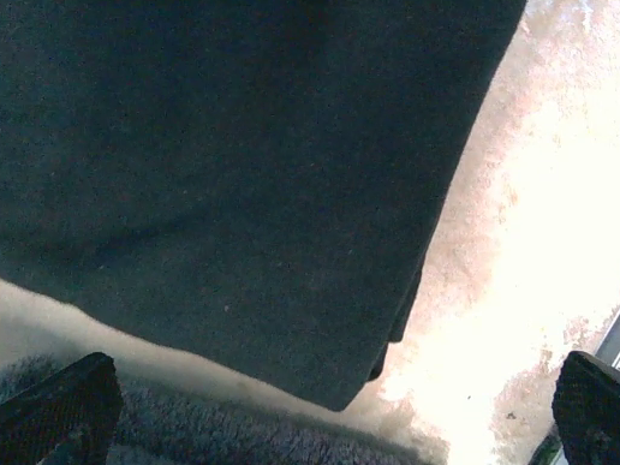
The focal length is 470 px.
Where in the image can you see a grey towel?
(244,460)

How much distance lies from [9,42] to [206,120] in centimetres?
8.0

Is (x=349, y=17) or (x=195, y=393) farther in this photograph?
(x=195, y=393)

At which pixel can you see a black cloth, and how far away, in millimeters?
(208,136), 161 millimeters

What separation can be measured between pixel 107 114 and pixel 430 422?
0.162m

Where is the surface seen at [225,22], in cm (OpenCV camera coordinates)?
(-2.7, -6.7, 14.8)

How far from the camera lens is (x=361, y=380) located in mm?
163

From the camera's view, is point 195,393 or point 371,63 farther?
point 195,393

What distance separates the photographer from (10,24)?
0.550ft

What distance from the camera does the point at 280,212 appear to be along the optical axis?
16.2 centimetres

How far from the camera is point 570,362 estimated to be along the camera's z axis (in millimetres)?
88

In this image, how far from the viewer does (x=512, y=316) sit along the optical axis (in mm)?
159

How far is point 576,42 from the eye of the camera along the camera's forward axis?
0.135 meters

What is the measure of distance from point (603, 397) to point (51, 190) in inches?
7.33

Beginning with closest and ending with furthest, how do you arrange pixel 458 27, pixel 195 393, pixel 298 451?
pixel 458 27, pixel 298 451, pixel 195 393

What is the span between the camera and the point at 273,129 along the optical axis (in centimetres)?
15.5

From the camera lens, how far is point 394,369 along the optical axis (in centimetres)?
17.4

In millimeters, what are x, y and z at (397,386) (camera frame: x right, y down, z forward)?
(32, 57, 176)

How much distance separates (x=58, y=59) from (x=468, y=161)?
0.481 ft
